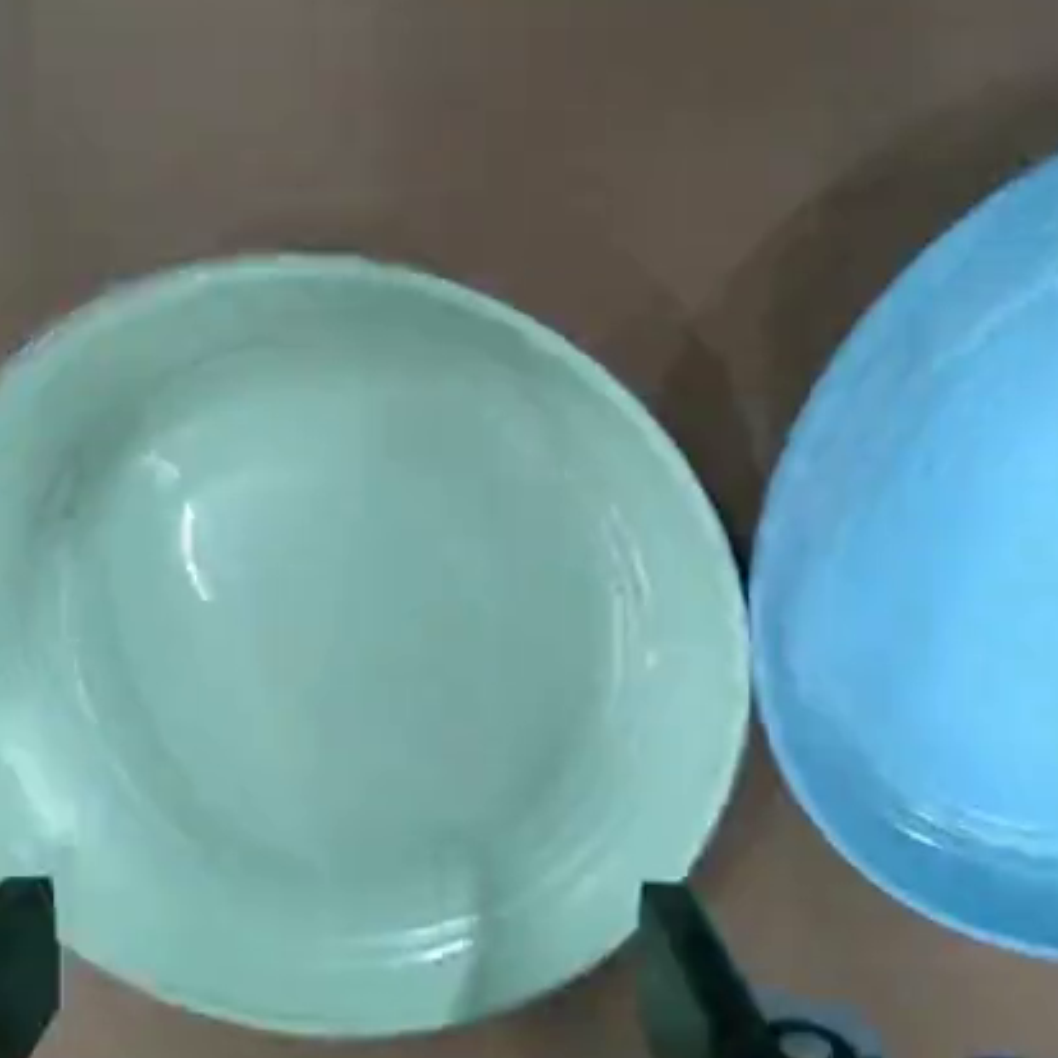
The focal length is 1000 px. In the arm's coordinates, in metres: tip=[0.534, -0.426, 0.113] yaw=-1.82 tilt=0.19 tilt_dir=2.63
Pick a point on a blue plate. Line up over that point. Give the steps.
Blue plate: at (1015, 586)
Where the gripper would land: (402, 634)
Error right in the image ~ 0.153 m
Error up in the image ~ 0.017 m
Image right, in the arm's axes = (cos(yaw), sin(yaw)) = (cos(-1.82), sin(-1.82)) = (-0.247, -0.969)
Image up, in the arm's axes = (-sin(yaw), cos(yaw)) = (0.969, -0.247)
Move = error right * image right + error up * image up = 0.153 * (-0.247, -0.969) + 0.017 * (0.969, -0.247) = (-0.021, -0.152) m
Goal = tip + move = (0.534, -0.426) + (-0.021, -0.152) = (0.513, -0.578) m
Length of the move = sqrt((-0.021)**2 + (-0.152)**2) = 0.153 m
Lined up before moving (within 0.02 m)? 0.153 >= 0.02, so no
